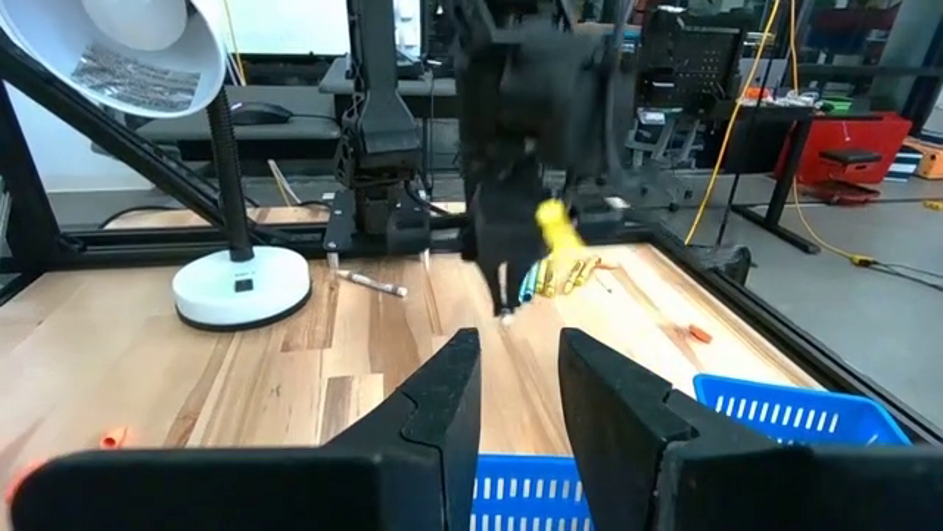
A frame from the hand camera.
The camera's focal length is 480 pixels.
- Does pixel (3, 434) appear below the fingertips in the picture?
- Yes.
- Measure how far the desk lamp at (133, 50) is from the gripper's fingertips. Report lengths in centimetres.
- Looks like 39.9 centimetres.
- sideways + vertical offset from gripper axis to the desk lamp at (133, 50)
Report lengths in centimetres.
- It's 26.8 centimetres left and 8.0 centimetres up in the gripper's frame.
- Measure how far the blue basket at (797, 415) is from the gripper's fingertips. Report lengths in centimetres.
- Looks like 28.1 centimetres.
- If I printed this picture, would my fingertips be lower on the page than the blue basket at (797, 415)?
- No.
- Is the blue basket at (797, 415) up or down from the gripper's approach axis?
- It's down.
